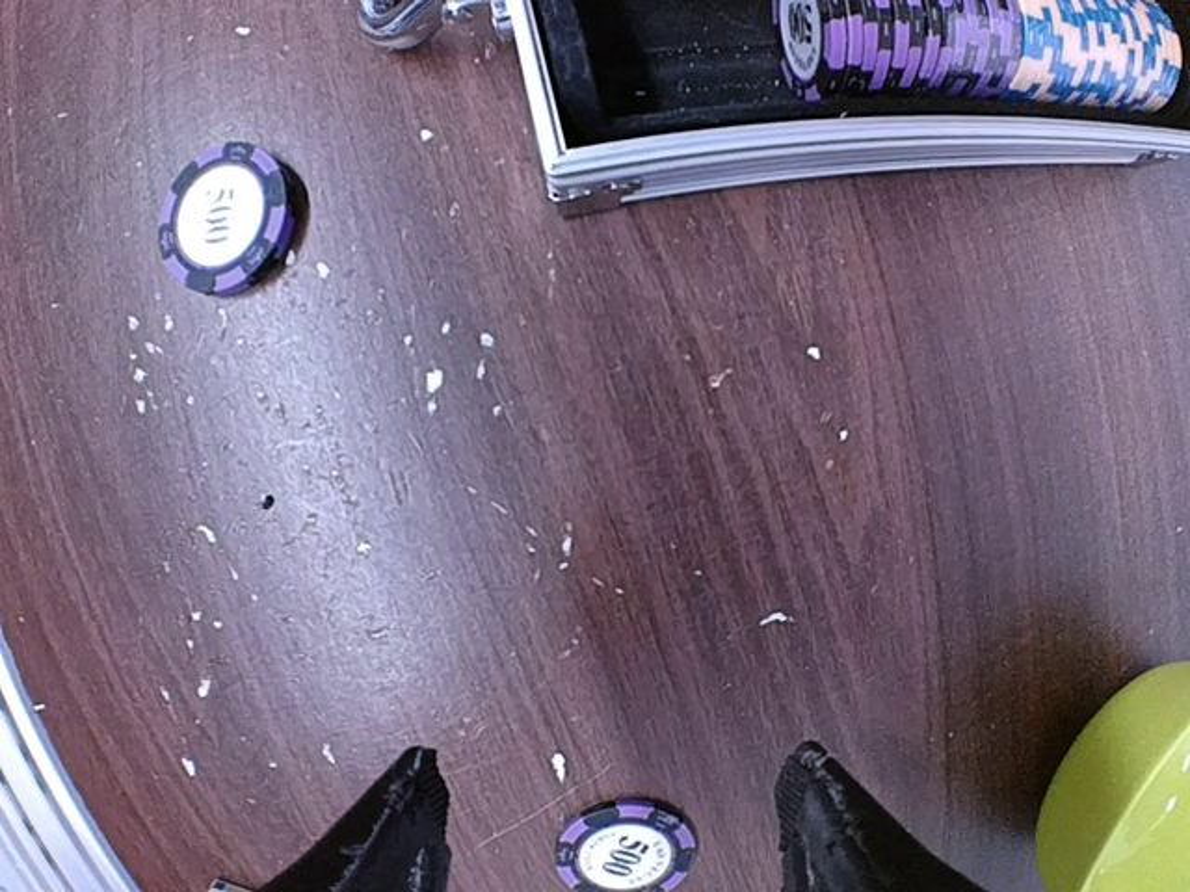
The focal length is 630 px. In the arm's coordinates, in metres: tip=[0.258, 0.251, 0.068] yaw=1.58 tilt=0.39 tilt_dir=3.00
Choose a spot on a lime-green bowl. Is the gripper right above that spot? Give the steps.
Lime-green bowl: at (1097, 816)
Going straight down, the gripper lands at: (599, 655)
Offset right in the image ~ 0.138 m
Offset up in the image ~ -0.054 m
Image right, in the arm's axes = (cos(yaw), sin(yaw)) = (cos(1.58), sin(1.58)) = (-0.009, 1.000)
Image up, in the arm's axes = (-sin(yaw), cos(yaw)) = (-1.000, -0.009)
Move = offset right * image right + offset up * image up = 0.138 * (-0.009, 1.000) + (-0.054) * (-1.000, -0.009) = (0.053, 0.138) m
New position = tip + move = (0.258, 0.251) + (0.053, 0.138) = (0.311, 0.389) m
Length of the move = sqrt(0.053**2 + 0.138**2) = 0.148 m
Lined up (within 0.02 m)? 0.148 >= 0.02, so no
